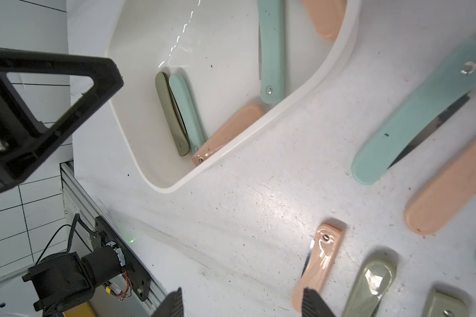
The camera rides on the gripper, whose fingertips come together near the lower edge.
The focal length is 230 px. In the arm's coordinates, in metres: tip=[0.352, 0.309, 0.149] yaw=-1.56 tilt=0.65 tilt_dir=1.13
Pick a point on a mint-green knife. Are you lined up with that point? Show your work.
Mint-green knife: pixel (467, 68)
Where the gripper would land if it went straight down: (326, 210)
Offset right in the picture ≈ 0.074 m
Offset up in the picture ≈ 0.099 m
Picture right, in the arm's axes = (cos(yaw), sin(yaw)) = (cos(-1.56), sin(-1.56)) = (0.011, -1.000)
Picture up, in the arm's axes = (-sin(yaw), cos(yaw)) = (1.000, 0.011)
Move = offset right × picture right + offset up × picture up = 0.074 × (0.011, -1.000) + 0.099 × (1.000, 0.011) = (0.100, -0.073) m
Target = tip + move = (0.352, 0.309) + (0.100, -0.073) = (0.452, 0.236) m
Length of the move = √(0.100² + (-0.073)²) = 0.124 m
Lined up (within 0.02 m)? 0.124 ≥ 0.02, so no
